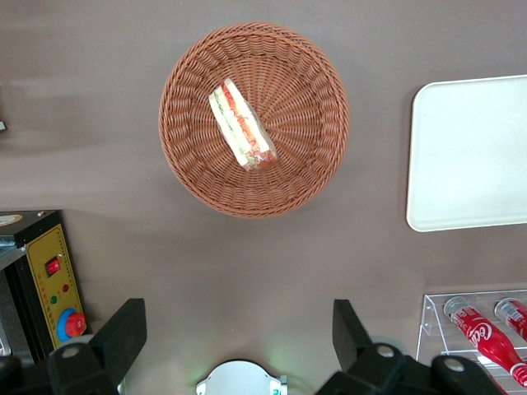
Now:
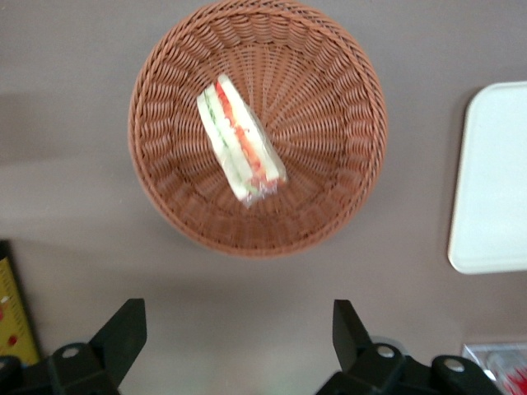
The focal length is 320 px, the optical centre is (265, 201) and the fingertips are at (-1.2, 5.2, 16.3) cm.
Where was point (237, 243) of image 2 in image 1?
[240, 206]
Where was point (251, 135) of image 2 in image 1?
[249, 121]
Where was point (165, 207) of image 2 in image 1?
[185, 179]
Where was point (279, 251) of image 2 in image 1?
[272, 211]
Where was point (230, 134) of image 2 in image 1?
[234, 121]
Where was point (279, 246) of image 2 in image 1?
[272, 208]
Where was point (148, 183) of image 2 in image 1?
[173, 160]
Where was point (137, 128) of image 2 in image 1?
[165, 119]
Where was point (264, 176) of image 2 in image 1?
[258, 149]
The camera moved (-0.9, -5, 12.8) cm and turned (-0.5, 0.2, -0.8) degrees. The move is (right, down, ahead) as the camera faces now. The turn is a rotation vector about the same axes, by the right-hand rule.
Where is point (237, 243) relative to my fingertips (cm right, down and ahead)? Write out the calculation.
In image 1: (240, 206)
Lens distortion: small
Without the rotation = (240, 206) rotated by (0.5, -0.2, 0.8) degrees = (239, 203)
Parallax in y = 203 - 243 = -40 px
Pixels from centre = 203 - 201 = 2 px
Depth = (focal length · move down - pixels from centre · move ahead) / parallax = (320 · (-5) - 2 · 12.8) / (-40) = (-1600 - 25.6) / (-40) = -1625.6 / (-40) = 40.6 cm
Right of the camera = (x - centre x) · depth / focal length = (237 - 265) · 40.6 / 320 = -3.6 cm
Down from the camera = (y - centre y) · depth / focal length = (243 - 201) · 40.6 / 320 = 5.3 cm
From the fingertips = (right, down, depth) - fingertips = (-3.6, 5.3, 40.6) - (-1.2, 5.2, 16.3) = (-2.4, 0.1, 24.3) cm
Would closing now pinch that exact spot? no
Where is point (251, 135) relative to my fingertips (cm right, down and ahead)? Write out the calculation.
In image 1: (249, 121)
Lens distortion: small
Without the rotation = (249, 121) rotated by (0.5, -0.2, 0.8) degrees = (249, 118)
Parallax in y = 118 - 135 = -17 px
Pixels from centre = 118 - 201 = -83 px
Depth = (focal length · move down - pixels from centre · move ahead) / parallax = (320 · (-5) - (-83) · 12.8) / (-17) = (-1600 - (-1062.4)) / (-17) = -537.6 / (-17) = 31.6 cm
Right of the camera = (x - centre x) · depth / focal length = (251 - 265) · 31.6 / 320 = -1.4 cm
Down from the camera = (y - centre y) · depth / focal length = (135 - 201) · 31.6 / 320 = -6.5 cm
From the fingertips = (right, down, depth) - fingertips = (-1.4, -6.5, 31.6) - (-1.2, 5.2, 16.3) = (-0.2, -11.7, 15.3) cm
Would closing now pinch that exact spot? no
